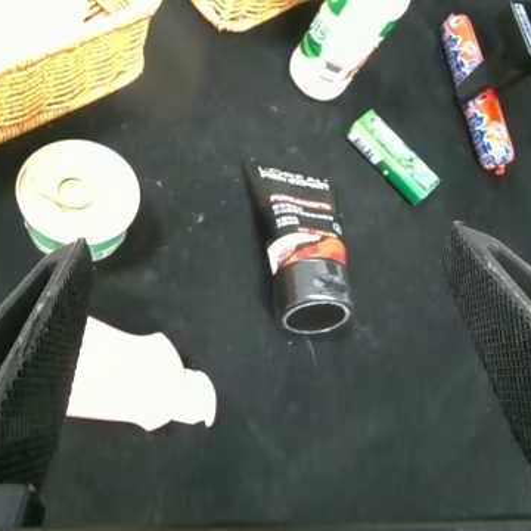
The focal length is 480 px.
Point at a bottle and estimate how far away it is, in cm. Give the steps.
Location: (136, 388)
Edge pixels: (138, 424), (158, 333)
Size in pixels = √((158 − 138)² + (424 − 333)²) = 93 px
True size ≈ 4.9 cm
Depth = focal length × true size ÷ size in pixels = 480 × 4.9 ÷ 93 = 25.3 cm
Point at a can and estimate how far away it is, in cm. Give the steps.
Location: (77, 182)
Edge pixels: (17, 189), (138, 207)
Size in pixels = √((138 − 17)² + (207 − 189)²) = 122 px
True size ≈ 6.4 cm
Depth = focal length × true size ÷ size in pixels = 480 × 6.4 ÷ 122 = 25.2 cm
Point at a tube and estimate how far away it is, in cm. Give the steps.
Location: (295, 199)
Edge pixels: (287, 171), (323, 333)
Size in pixels = √((323 − 287)² + (333 − 171)²) = 166 px
True size ≈ 11.9 cm
Depth = focal length × true size ÷ size in pixels = 480 × 11.9 ÷ 166 = 34.4 cm
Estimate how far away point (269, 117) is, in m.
0.373
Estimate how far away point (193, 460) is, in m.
0.262
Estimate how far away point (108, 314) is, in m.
0.279
